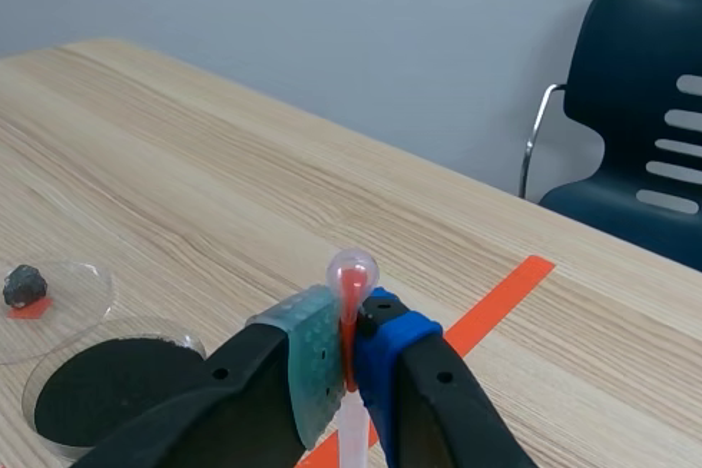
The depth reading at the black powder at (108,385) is 29.8 centimeters.
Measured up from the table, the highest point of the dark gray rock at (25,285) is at 2.0 centimeters.
